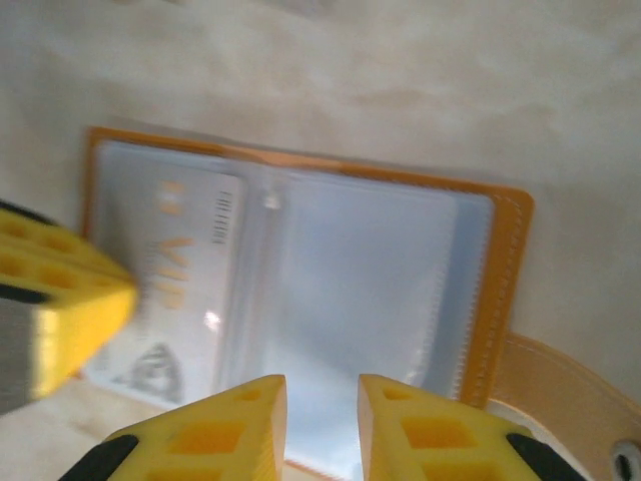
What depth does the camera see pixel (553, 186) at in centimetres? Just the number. 11.1
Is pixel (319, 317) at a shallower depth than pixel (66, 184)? Yes.
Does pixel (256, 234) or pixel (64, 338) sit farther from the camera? pixel (256, 234)
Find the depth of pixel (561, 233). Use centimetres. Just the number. 11.0
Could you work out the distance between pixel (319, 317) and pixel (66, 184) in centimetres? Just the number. 12.6
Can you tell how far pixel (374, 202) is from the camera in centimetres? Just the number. 12.3
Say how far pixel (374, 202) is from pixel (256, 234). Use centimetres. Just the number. 4.2
